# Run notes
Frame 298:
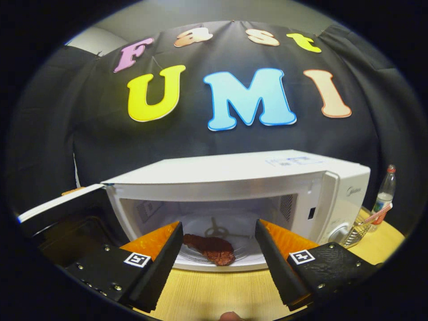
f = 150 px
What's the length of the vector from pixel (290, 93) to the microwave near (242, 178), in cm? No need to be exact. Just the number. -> 54
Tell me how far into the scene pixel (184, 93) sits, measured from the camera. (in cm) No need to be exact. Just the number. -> 55
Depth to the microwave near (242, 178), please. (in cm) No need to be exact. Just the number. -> 14
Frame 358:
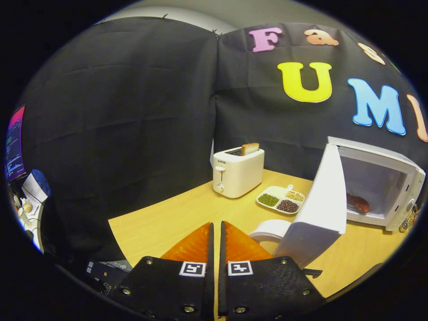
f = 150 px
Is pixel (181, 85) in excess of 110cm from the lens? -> no
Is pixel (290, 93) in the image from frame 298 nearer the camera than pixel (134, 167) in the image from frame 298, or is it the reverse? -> pixel (290, 93) in the image from frame 298
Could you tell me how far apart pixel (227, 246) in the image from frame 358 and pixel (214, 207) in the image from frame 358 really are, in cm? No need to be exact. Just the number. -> 37
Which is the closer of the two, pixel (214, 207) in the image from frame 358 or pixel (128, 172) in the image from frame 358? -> pixel (214, 207) in the image from frame 358
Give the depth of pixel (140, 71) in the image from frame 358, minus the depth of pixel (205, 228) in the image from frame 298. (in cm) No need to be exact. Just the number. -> 23
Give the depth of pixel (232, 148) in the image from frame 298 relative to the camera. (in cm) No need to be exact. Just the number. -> 54
